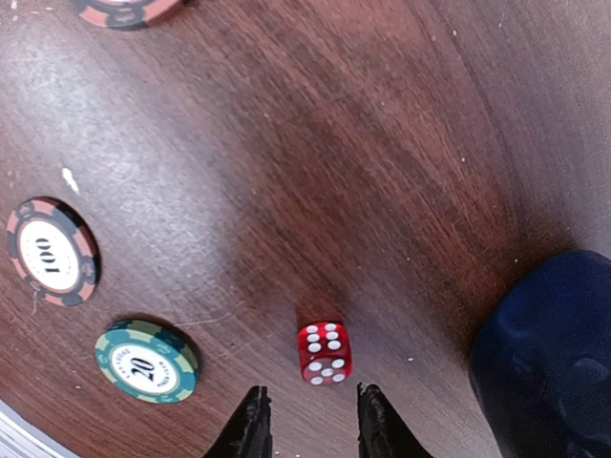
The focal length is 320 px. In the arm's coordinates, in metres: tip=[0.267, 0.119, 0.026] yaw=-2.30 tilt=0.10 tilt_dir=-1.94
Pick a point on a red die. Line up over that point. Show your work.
Red die: at (323, 343)
Where the gripper would land: (314, 391)
Error right in the image ≈ 0.004 m
Error up in the image ≈ 0.017 m
Image right, in the arm's axes = (cos(yaw), sin(yaw)) = (cos(-2.30), sin(-2.30)) = (-0.666, -0.746)
Image up, in the arm's axes = (-sin(yaw), cos(yaw)) = (0.746, -0.666)
Move = error right · image right + error up · image up = 0.004 · (-0.666, -0.746) + 0.017 · (0.746, -0.666) = (0.010, -0.014) m
Target = tip + move = (0.267, 0.119) + (0.010, -0.014) = (0.277, 0.105) m
Length of the move = √(0.010² + (-0.014)²) = 0.017 m
Lined up before the move (within 0.02 m)? 0.017 < 0.02, so yes
